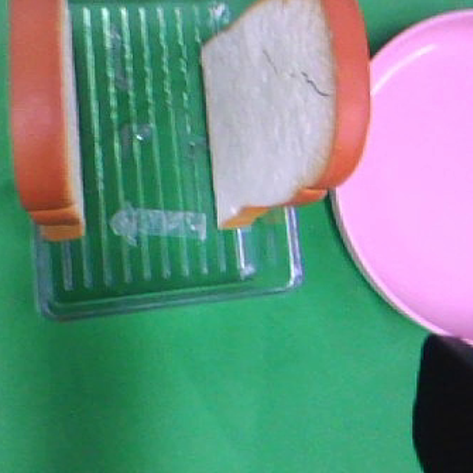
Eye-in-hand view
If the camera-carrying gripper advances 9 centimeters, do the fingertips stop short of the point even with the bread slice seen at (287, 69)? -> Yes.
Right or left — which way should the gripper go to line up with the bread slice? -> right
Which vertical direction in the frame moves the gripper away from the bread slice? -> down
